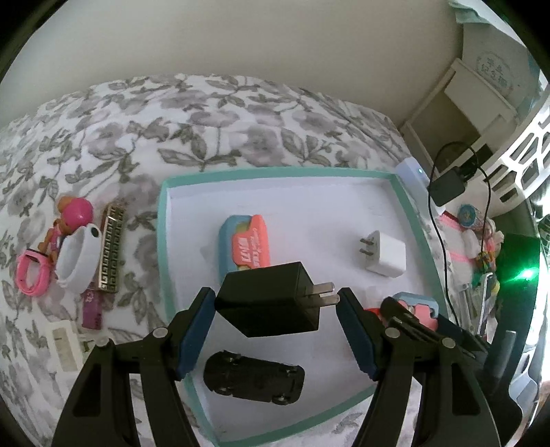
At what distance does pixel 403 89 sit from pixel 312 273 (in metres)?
0.539

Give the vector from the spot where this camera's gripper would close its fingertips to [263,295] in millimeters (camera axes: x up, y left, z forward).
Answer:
(4, 5, -25)

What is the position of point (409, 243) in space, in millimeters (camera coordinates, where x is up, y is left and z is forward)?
(-10, -189, 252)

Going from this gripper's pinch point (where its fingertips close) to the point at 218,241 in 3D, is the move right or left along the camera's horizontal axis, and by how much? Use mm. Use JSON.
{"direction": "left", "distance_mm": 50}

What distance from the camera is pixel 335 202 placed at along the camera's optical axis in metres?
0.241

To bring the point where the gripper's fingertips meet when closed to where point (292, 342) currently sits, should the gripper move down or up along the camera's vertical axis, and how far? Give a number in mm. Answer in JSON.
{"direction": "down", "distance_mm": 58}

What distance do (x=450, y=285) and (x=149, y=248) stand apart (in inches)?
17.00

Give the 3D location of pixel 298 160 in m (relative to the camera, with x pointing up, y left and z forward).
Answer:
(0.098, -0.031, 0.260)

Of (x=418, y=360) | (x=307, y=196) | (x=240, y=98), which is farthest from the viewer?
(x=240, y=98)

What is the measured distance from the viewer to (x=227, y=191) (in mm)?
207

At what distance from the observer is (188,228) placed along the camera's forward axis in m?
0.184

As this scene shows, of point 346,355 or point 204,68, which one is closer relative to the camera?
point 346,355

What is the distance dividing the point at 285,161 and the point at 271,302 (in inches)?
7.72

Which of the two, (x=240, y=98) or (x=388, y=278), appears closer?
(x=388, y=278)

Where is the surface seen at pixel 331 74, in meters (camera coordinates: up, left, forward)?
(0.364, -0.128, 0.358)

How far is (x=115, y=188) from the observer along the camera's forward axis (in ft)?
0.585

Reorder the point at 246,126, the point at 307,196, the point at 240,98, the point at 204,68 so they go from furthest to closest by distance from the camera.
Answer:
the point at 204,68
the point at 240,98
the point at 246,126
the point at 307,196

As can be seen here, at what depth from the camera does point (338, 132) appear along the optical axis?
31.1cm

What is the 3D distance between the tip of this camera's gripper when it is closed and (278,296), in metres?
0.029

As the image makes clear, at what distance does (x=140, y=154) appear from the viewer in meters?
0.201

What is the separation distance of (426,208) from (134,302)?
422mm

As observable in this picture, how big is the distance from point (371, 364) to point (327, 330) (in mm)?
124

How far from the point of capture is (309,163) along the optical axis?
263 mm

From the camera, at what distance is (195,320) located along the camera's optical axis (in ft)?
0.276

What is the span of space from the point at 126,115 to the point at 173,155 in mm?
138

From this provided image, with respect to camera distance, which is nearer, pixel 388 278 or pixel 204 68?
pixel 388 278

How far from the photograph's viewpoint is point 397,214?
266 millimetres
